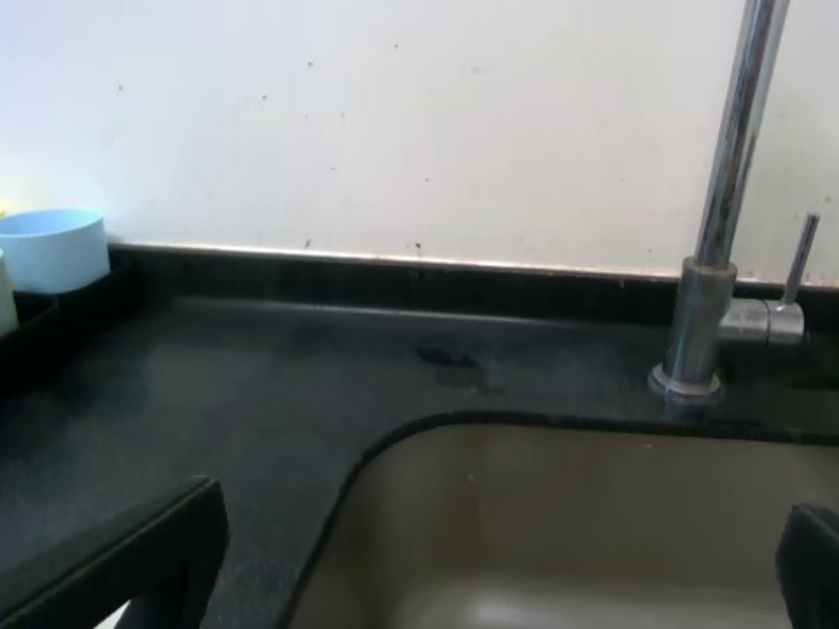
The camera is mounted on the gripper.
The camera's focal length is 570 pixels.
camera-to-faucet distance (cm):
40
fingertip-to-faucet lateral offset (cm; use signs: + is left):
-14
